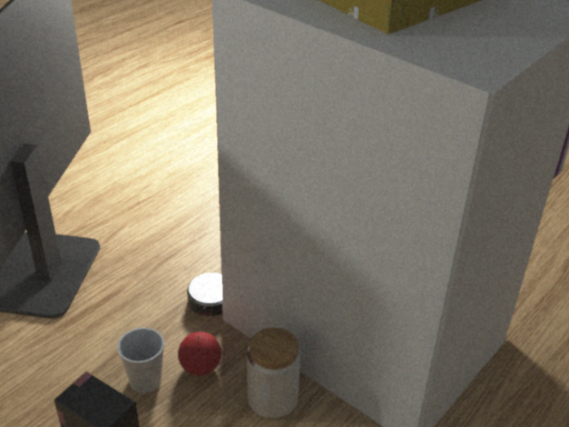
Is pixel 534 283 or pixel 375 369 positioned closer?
pixel 375 369

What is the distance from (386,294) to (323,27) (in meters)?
0.377

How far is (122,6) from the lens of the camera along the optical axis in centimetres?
245.4

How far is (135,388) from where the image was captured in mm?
1255

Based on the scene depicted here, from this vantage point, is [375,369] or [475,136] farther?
[375,369]

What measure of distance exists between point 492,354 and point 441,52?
651 millimetres

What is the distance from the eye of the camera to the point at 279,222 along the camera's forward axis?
3.768ft

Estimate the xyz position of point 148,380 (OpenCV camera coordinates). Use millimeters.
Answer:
(-219, 267, 1236)

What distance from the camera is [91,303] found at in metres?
1.415

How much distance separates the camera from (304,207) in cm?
109.4

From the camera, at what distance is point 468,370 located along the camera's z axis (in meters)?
1.245

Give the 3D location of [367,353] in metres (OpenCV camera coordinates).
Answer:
(0.125, 0.211, 1.157)

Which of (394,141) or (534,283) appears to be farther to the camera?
(534,283)

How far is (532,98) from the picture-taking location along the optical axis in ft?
2.992

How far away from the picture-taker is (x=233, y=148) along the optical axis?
1137 millimetres

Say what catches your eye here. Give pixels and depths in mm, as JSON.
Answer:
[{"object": "jar", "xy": [273, 372], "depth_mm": 1155}, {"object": "cup", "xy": [142, 350], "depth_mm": 1274}, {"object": "can", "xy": [206, 294], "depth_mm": 1391}]

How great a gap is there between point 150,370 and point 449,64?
2.226ft

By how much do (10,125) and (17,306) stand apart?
13.26 inches
